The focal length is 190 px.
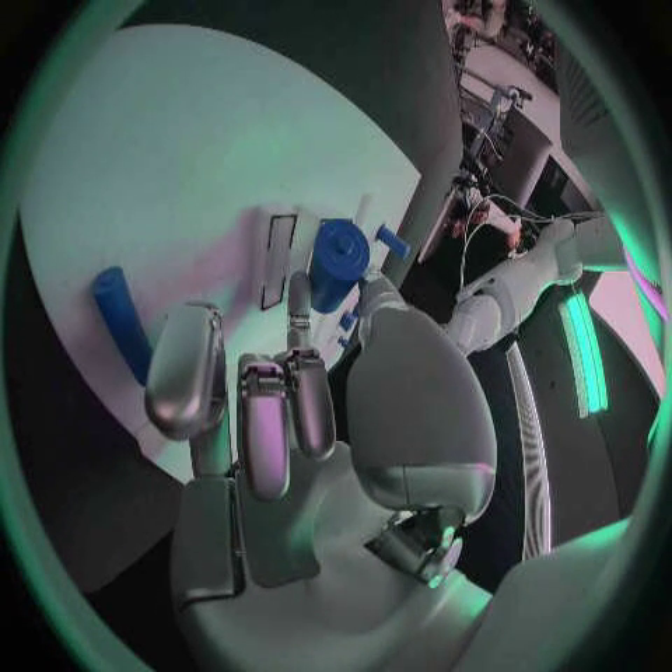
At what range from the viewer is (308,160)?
96 mm

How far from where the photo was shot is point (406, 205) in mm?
262

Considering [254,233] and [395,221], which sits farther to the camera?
[395,221]

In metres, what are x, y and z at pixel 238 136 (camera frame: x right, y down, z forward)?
(-0.042, -0.071, 0.060)

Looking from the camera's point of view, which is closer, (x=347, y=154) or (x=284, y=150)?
(x=284, y=150)

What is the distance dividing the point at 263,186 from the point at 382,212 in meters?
0.17

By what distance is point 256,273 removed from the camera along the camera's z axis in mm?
117

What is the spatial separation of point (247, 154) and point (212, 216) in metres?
0.03

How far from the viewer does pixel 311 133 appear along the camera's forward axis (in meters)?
0.09

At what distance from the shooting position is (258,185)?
0.08 m

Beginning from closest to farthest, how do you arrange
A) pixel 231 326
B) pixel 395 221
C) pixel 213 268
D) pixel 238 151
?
pixel 238 151
pixel 213 268
pixel 231 326
pixel 395 221

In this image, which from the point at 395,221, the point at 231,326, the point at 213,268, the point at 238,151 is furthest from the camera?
the point at 395,221

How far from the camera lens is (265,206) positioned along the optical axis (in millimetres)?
94

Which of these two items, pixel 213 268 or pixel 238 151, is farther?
pixel 213 268

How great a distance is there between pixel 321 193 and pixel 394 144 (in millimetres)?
105

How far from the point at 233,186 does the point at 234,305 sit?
2.45 inches

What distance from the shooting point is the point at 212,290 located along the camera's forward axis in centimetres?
9.5

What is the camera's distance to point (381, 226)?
21.7cm

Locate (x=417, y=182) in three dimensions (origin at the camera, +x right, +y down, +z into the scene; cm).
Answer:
(14.0, -19.9, 25.1)

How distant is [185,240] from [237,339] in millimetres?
77

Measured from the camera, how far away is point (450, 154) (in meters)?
0.31

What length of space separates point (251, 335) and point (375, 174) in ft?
0.54

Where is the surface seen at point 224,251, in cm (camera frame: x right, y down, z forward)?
(-5.8, -3.6, 8.9)
